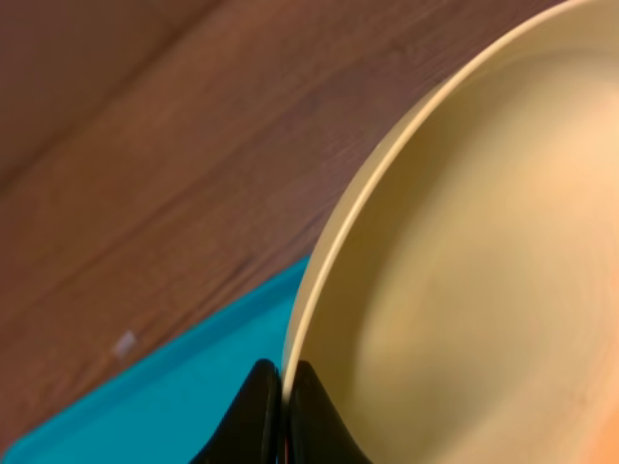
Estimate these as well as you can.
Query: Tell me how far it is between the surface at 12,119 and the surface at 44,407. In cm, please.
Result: Approx. 29.3 centimeters
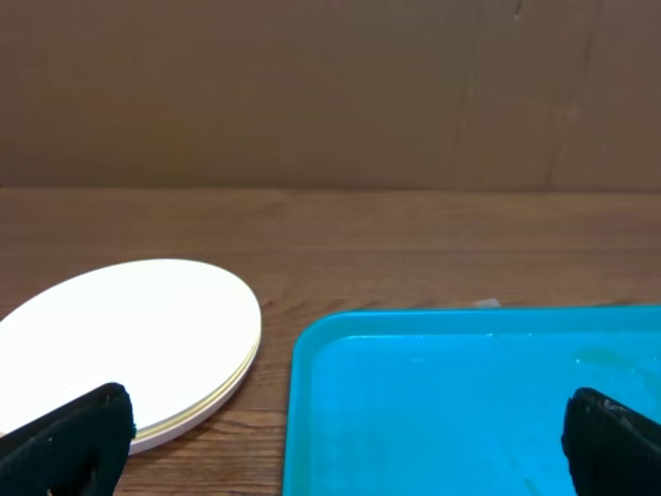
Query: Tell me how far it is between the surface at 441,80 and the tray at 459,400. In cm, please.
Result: Approx. 39.8 centimeters
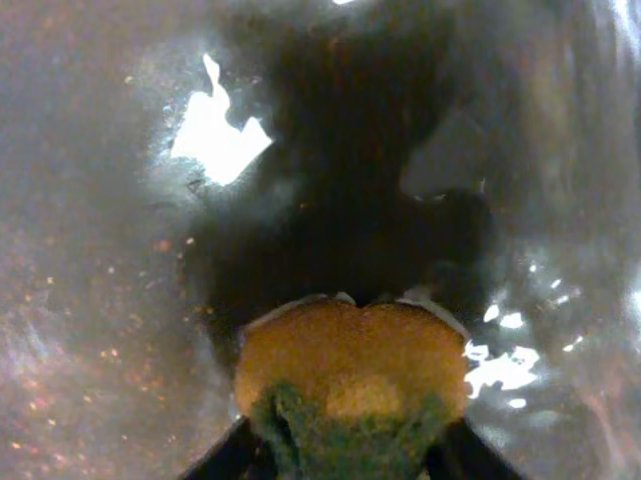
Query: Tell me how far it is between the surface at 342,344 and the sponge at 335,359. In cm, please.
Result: Approx. 0.3 centimeters
